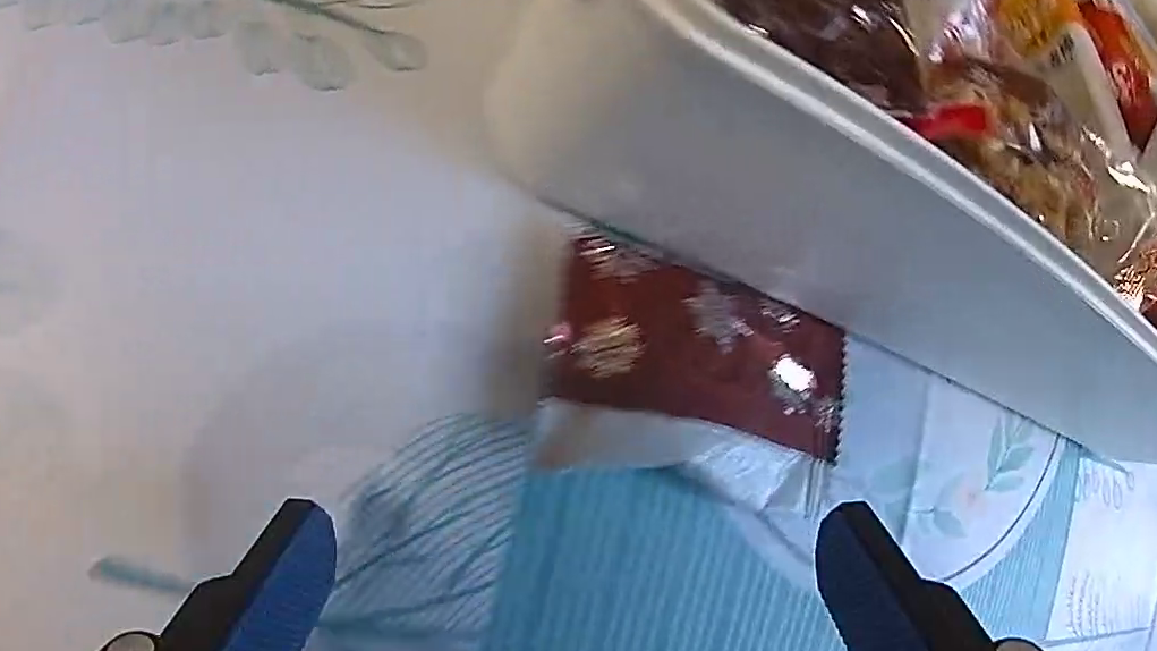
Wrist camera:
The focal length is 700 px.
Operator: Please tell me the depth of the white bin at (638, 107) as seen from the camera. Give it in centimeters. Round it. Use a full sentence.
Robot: From the viewpoint of this photo, the white bin at (638, 107) is 10 cm away.
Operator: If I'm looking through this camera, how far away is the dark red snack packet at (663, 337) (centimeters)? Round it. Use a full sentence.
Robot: The distance between the lens and the dark red snack packet at (663, 337) is 15 cm.
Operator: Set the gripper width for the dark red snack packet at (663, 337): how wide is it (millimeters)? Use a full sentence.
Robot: Side to side, the width of the dark red snack packet at (663, 337) is about 33 mm.
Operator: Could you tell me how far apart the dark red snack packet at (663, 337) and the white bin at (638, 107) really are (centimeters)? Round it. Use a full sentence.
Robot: Measured point to point, the dark red snack packet at (663, 337) and the white bin at (638, 107) are 6 cm apart.
